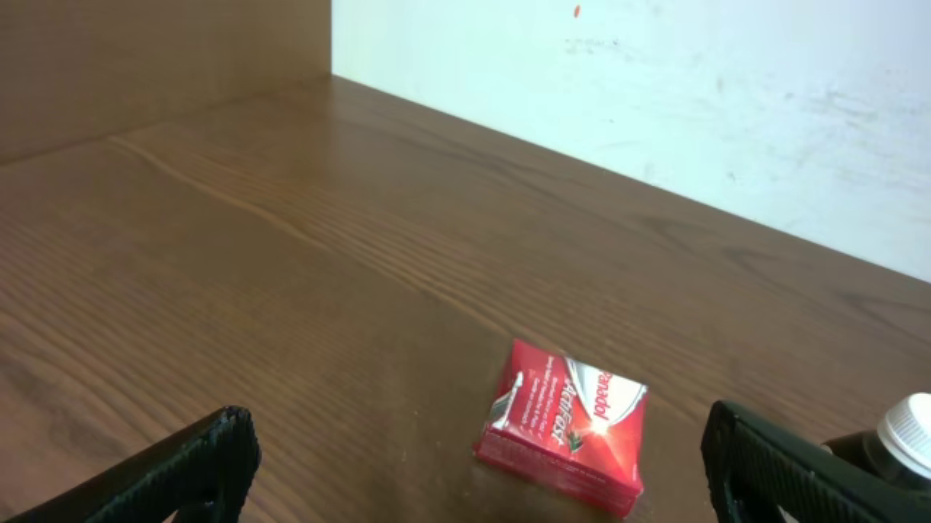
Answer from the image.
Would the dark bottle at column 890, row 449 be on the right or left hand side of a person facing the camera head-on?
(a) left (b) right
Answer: a
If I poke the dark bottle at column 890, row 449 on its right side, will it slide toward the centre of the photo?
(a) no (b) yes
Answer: b
